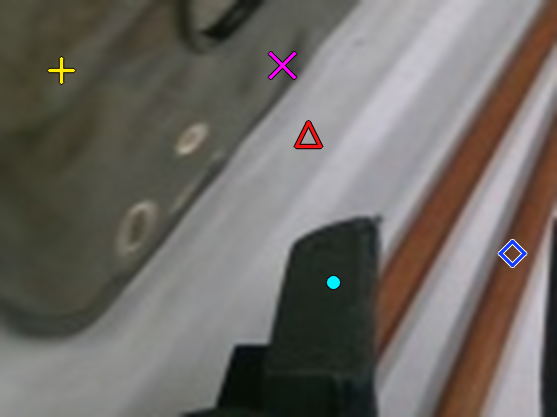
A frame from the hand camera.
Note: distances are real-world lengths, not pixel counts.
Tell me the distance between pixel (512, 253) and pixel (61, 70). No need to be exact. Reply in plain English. Looks like 8 centimetres.
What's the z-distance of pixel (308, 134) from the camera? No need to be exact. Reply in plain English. The camera is 16 centimetres from pixel (308, 134).
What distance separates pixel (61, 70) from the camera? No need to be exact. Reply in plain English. It's roughly 11 centimetres from the lens.
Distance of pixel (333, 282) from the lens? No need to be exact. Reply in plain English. That's 9 centimetres.
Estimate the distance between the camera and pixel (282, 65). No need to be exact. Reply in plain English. It's roughly 16 centimetres from the lens.
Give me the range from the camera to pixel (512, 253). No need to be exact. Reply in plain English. Its depth is about 15 centimetres.
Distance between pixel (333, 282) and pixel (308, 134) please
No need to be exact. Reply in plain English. It comes to 8 centimetres.
